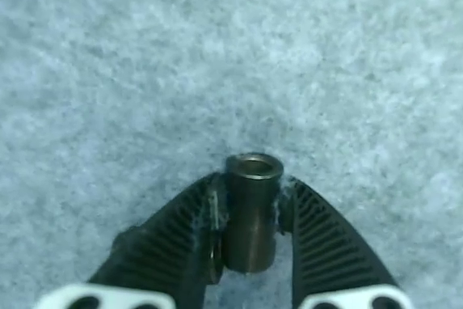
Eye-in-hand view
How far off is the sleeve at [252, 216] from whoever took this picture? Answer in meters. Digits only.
0.107
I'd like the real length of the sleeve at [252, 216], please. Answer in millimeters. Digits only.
36
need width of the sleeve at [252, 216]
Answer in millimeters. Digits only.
15
